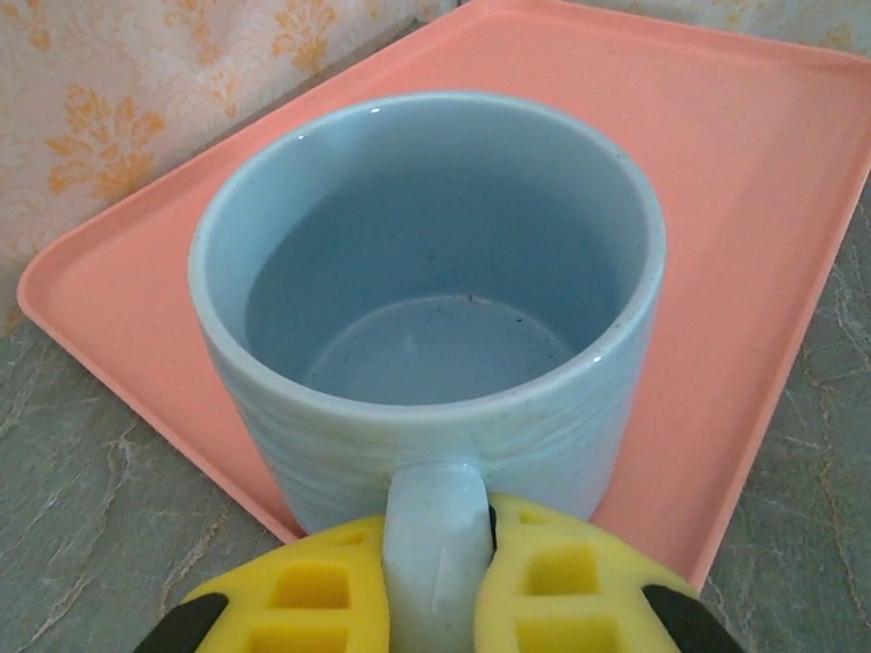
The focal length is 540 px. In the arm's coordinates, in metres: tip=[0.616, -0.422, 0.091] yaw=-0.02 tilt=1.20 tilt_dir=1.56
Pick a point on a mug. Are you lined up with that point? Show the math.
Mug: at (425, 278)
Where the gripper would land if lowered straight down: (435, 525)
Gap right in the picture ≈ -0.004 m
Gap up in the picture ≈ 0.080 m
Picture right, in the arm's axes = (cos(yaw), sin(yaw)) = (cos(-0.02), sin(-0.02)) = (1.000, -0.020)
Picture up, in the arm's axes = (-sin(yaw), cos(yaw)) = (0.020, 1.000)
Move = gap right × picture right + gap up × picture up = -0.004 × (1.000, -0.020) + 0.080 × (0.020, 1.000) = (-0.002, 0.080) m
New position = tip + move = (0.616, -0.422) + (-0.002, 0.080) = (0.614, -0.342) m
Length of the move = √((-0.002)² + 0.080²) = 0.080 m
Lined up (within 0.02 m)? 0.080 ≥ 0.02, so no
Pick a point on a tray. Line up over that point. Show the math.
Tray: at (749, 129)
Where the gripper would land if lowered straight down: (435, 525)
Gap right in the picture ≈ 0.162 m
Gap up in the picture ≈ 0.226 m
Picture right, in the arm's axes = (cos(yaw), sin(yaw)) = (cos(-0.02), sin(-0.02)) = (1.000, -0.020)
Picture up, in the arm's axes = (-sin(yaw), cos(yaw)) = (0.020, 1.000)
Move = gap right × picture right + gap up × picture up = 0.162 × (1.000, -0.020) + 0.226 × (0.020, 1.000) = (0.167, 0.223) m
New position = tip + move = (0.616, -0.422) + (0.167, 0.223) = (0.783, -0.199) m
Length of the move = √(0.167² + 0.223²) = 0.279 m
Lined up before moving (within 0.02 m)? 0.279 ≥ 0.02, so no
